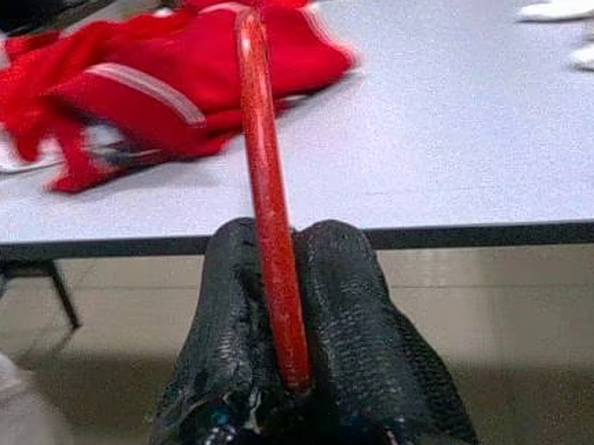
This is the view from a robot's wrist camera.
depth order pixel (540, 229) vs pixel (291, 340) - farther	Pixel (540, 229)
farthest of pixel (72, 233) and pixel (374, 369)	Pixel (72, 233)
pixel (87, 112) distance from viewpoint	440 millimetres
